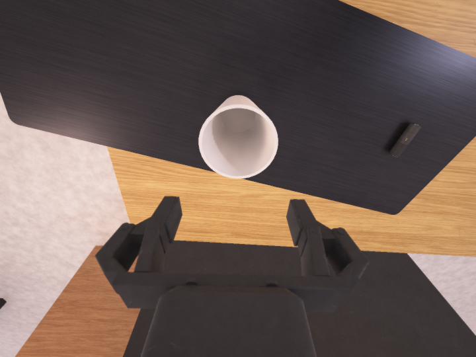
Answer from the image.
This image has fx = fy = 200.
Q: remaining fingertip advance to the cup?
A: ~0.151 meters
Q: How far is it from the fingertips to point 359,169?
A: ~0.281 meters
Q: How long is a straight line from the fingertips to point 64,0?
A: ~0.290 meters
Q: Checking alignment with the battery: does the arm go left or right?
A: Right
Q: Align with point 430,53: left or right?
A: Right
